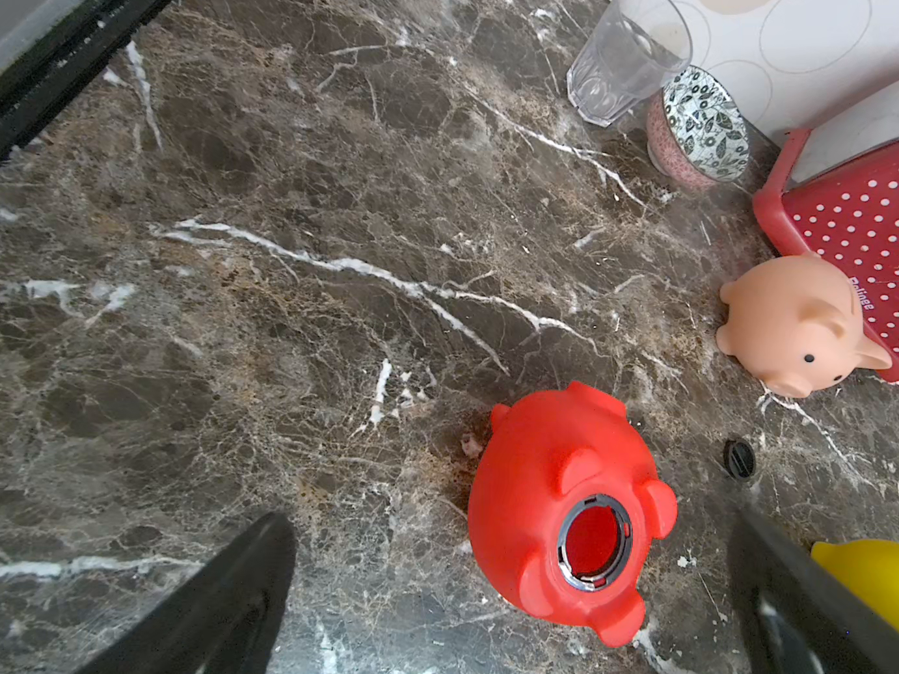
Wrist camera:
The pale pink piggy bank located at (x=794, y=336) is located 357 mm from the end effector's fingertips.
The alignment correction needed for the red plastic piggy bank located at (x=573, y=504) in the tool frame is 32 mm right and 98 mm down.
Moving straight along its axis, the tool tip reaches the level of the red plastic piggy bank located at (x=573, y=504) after 87 mm.
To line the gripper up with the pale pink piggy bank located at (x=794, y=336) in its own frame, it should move 237 mm right and 107 mm down.
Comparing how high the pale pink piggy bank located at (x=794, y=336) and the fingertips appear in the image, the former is higher.
